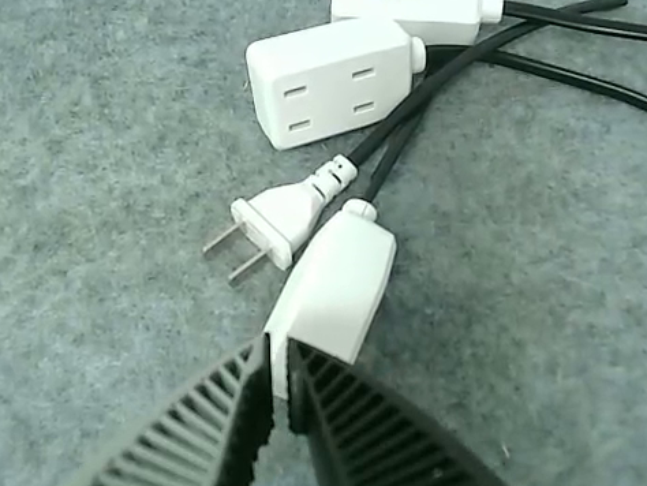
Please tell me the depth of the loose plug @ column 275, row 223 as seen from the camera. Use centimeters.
It's 17.3 cm away.
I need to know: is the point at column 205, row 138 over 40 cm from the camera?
no
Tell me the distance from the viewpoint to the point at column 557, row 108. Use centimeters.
Close to 19.6 cm.
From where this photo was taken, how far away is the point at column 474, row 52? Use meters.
It's roughly 0.197 m from the lens.
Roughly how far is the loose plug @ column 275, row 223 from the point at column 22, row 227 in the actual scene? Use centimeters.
That's roughly 7.5 cm.
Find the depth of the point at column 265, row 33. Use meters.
Roughly 0.205 m from the viewpoint.
